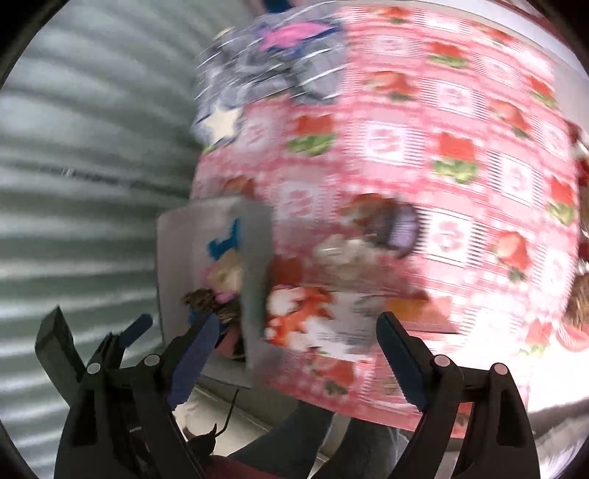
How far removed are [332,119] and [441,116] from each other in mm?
194

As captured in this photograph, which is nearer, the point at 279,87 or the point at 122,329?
the point at 279,87

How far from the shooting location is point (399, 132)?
30.4 cm

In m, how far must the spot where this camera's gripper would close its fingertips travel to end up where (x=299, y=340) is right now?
0.187

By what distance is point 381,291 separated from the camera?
32.0 centimetres

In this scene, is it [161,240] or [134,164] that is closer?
[161,240]

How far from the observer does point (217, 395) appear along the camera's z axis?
0.712 metres

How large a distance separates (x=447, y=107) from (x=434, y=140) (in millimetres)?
83

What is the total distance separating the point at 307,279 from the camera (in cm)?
36.3

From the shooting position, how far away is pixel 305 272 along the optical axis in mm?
364

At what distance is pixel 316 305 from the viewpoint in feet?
0.947

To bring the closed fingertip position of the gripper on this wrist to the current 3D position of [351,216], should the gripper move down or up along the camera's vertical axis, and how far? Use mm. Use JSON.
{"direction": "up", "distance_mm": 91}

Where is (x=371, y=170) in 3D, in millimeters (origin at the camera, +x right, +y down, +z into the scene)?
(117, -127, 324)

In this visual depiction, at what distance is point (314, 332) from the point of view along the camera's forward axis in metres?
0.287

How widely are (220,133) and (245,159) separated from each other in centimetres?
10.2

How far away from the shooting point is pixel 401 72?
0.960 feet

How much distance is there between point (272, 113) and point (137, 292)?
2.648 ft

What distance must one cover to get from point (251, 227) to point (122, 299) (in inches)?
28.93

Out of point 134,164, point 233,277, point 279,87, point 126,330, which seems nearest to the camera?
point 126,330

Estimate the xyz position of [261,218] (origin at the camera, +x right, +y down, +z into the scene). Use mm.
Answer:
(-54, -51, 344)

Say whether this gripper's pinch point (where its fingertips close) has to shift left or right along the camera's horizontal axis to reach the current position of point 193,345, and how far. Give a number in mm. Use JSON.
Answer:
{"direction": "left", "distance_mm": 45}

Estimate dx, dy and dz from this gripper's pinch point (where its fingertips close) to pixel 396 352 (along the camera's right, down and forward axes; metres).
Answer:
(0.043, 0.009, -0.042)

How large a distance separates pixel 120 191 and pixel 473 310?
38.59 inches

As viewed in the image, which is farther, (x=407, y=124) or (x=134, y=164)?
(x=134, y=164)

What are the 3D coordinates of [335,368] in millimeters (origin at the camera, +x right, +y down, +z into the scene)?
(65, 196, 343)

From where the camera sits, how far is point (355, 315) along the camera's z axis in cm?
27.1

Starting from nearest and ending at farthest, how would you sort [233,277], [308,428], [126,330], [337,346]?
[126,330] → [337,346] → [233,277] → [308,428]
